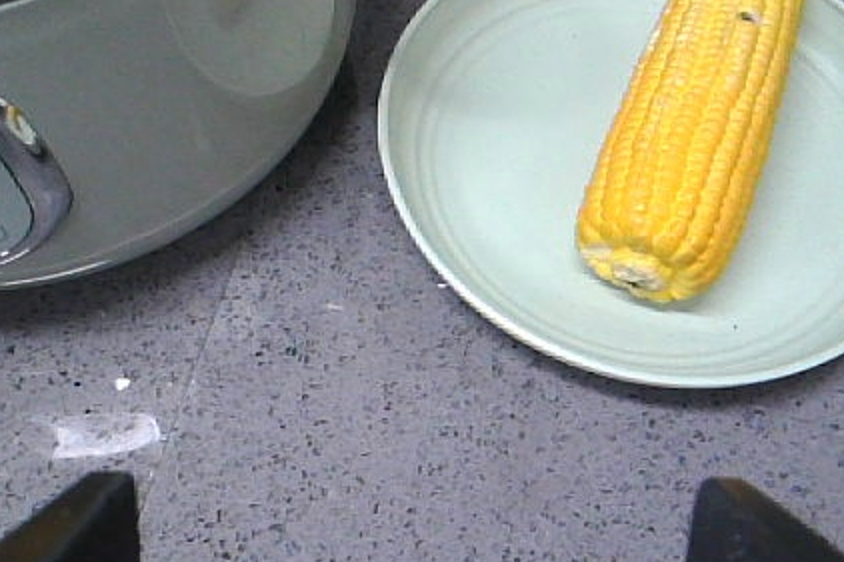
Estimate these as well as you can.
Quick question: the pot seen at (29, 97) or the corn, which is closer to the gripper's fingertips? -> The pot
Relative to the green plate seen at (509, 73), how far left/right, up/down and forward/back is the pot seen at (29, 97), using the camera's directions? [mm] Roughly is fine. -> 129 mm to the left; 37 mm down; 134 mm back
